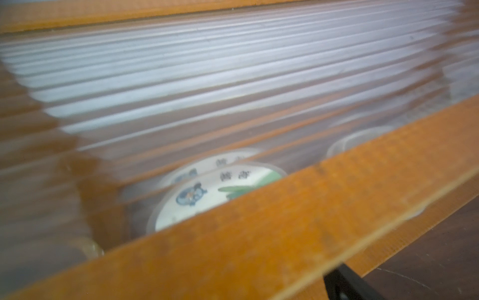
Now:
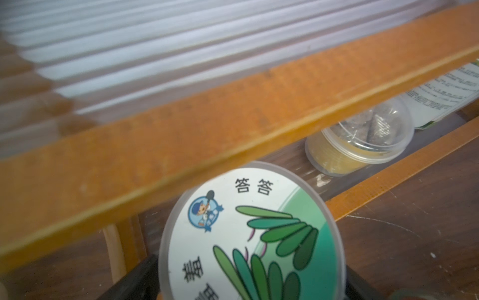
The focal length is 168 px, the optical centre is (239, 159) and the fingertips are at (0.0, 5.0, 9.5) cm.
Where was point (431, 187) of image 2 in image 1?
[445, 236]
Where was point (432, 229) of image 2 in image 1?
[451, 286]
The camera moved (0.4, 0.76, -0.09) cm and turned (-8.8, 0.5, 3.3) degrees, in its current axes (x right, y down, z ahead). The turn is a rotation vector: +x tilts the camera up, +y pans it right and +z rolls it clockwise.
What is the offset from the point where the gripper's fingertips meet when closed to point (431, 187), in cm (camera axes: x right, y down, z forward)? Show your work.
In image 1: (445, 236)
Lens distortion: small
Corrected for the turn = (445, 236) rotated by (8.8, -0.5, -3.3) degrees = (434, 195)
Disparity in y = 195 - 187 = 8 px, too small to triangulate
Depth ≈ 20.4 cm
Right of the camera ≈ 23.5 cm
Down from the camera ≈ 3.1 cm
Offset = (right, down, depth) - fingertips = (23.5, 3.1, 20.4) - (0.0, 5.0, 9.5) = (23.5, -1.9, 10.9) cm
Between the fingers? no
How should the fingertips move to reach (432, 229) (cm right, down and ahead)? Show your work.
In image 1: (451, 286)
Lens distortion: small
Corrected for the turn = (451, 286) rotated by (8.8, -0.5, -3.3) degrees = (434, 238)
Disparity in y = 238 - 229 = 9 px, too small to triangulate
Depth ≈ 18.6 cm
Right of the camera ≈ 21.5 cm
Down from the camera ≈ 7.1 cm
Offset = (right, down, depth) - fingertips = (21.5, 7.1, 18.6) - (0.0, 5.0, 9.5) = (21.5, 2.1, 9.1) cm
Between the fingers? no
